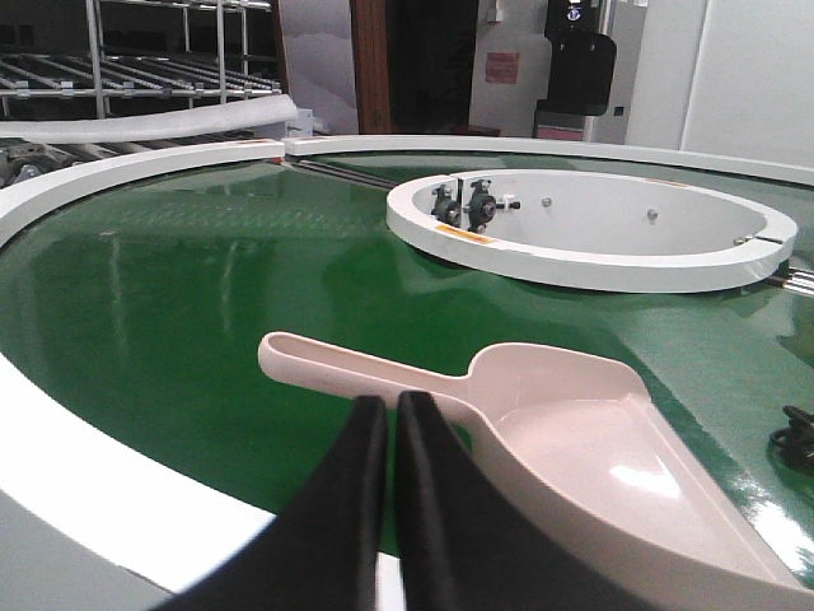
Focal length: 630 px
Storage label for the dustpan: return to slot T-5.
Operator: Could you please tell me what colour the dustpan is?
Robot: The dustpan is pale pink.
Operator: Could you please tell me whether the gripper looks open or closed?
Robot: Closed, or very nearly so.
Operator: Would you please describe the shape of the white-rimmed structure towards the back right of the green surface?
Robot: It has a rounded, ring-like shape.
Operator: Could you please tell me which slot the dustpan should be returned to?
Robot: The dustpan should be returned to slot T-5.
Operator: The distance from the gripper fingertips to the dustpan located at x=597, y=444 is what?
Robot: From the end effector fingertips to the dustpan located at x=597, y=444 it is 34.8 cm.
